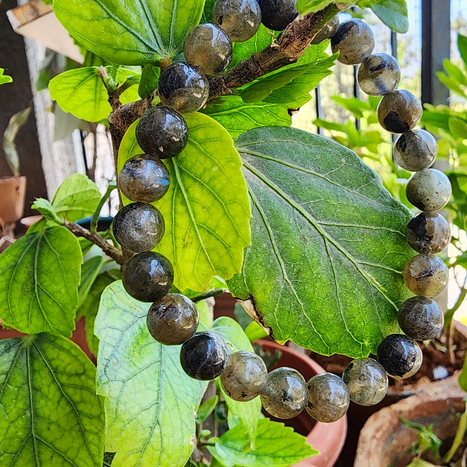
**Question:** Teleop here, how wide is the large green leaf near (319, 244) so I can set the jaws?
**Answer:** 1.6 inches

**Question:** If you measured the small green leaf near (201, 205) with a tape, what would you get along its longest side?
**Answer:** 1.1 inches

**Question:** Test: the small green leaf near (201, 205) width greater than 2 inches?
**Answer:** No

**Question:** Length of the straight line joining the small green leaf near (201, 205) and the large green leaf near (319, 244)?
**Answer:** 0.9 inches

